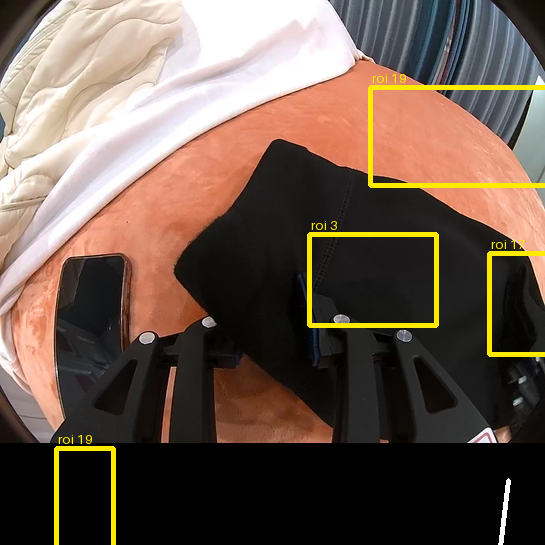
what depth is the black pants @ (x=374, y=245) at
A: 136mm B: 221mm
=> A
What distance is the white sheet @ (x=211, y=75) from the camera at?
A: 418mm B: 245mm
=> B
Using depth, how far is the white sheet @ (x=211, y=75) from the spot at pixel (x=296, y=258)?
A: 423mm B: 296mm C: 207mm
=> B
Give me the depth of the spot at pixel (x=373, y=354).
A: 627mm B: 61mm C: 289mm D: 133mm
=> B
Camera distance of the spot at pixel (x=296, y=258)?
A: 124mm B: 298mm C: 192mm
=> A
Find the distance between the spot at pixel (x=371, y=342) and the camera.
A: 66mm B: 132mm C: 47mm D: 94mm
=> A
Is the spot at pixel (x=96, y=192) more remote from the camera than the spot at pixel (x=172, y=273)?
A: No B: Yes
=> B
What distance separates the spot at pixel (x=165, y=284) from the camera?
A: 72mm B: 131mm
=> B
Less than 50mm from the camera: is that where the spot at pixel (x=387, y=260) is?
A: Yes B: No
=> B
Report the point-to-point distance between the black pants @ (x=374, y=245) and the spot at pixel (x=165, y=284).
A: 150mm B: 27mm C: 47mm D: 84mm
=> A
